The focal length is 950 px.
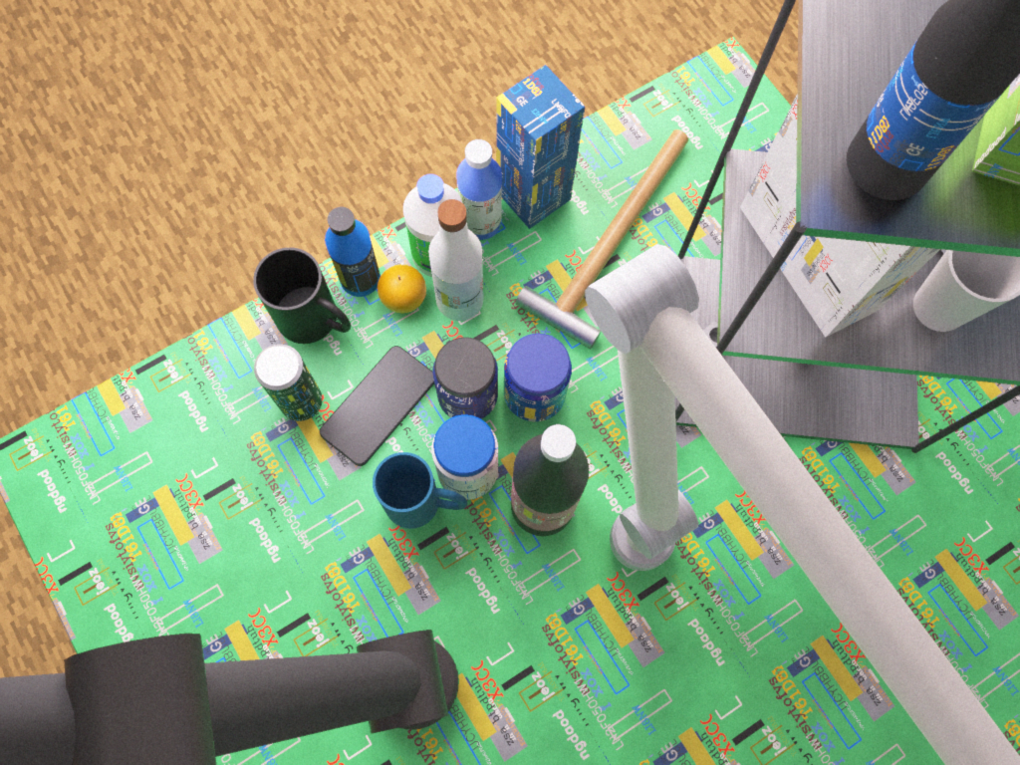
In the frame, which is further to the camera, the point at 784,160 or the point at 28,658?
the point at 28,658

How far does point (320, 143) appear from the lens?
221.0 centimetres

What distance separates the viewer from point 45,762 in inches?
20.39

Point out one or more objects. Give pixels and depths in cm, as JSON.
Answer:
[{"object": "jar", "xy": [465, 456], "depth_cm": 101.6}, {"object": "bottle", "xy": [456, 264], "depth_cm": 105.7}]

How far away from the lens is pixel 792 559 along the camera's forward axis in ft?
3.662

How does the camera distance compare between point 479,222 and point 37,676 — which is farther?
point 479,222

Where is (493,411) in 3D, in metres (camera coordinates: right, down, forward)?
(-0.020, 0.036, 1.166)

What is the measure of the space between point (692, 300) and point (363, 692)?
40.1 cm

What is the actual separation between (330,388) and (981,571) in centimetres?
80.2

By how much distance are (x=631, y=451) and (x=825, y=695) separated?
0.433 m

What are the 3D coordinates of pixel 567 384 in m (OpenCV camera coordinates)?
(0.065, 0.003, 1.078)

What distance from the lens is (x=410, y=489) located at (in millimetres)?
1131

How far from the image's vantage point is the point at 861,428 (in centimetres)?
115.4

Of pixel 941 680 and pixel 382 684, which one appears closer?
pixel 941 680

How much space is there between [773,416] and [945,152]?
57.1 cm

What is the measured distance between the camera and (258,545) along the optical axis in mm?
1112

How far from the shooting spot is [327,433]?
3.760 ft

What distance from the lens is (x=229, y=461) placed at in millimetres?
1142
